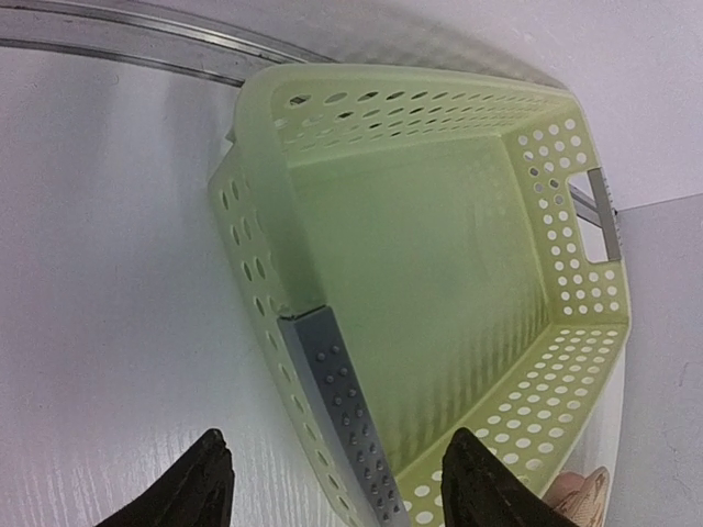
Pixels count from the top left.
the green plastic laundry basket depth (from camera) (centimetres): 22.1
